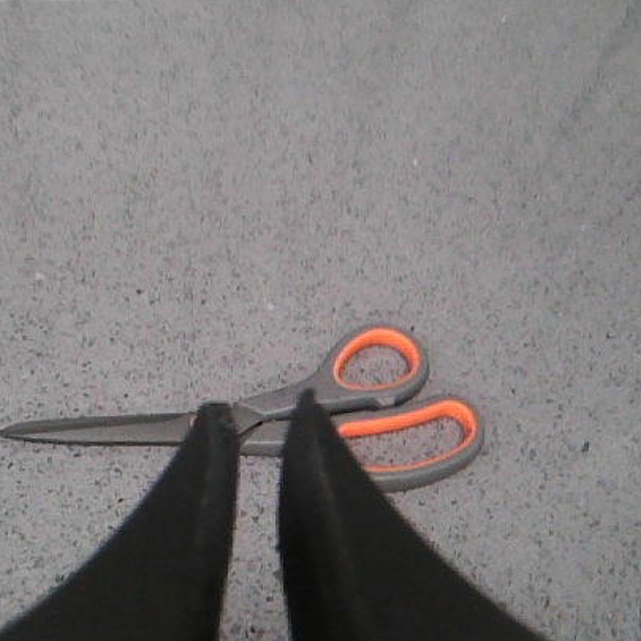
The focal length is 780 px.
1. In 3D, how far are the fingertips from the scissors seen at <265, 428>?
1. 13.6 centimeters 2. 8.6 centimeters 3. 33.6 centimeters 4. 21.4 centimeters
4
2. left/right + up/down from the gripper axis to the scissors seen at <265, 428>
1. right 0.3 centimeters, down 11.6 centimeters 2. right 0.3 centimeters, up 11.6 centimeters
1
